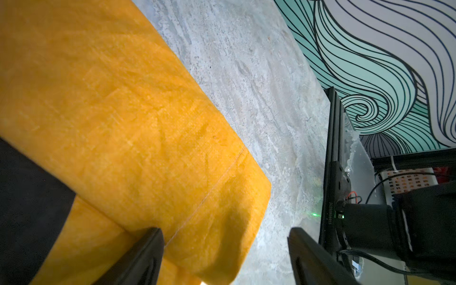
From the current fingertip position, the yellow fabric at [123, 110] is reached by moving 6 centimetres to the left, 6 centimetres up and 3 centimetres forward.
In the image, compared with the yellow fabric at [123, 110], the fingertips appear lower.
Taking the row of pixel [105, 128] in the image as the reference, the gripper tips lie below it.
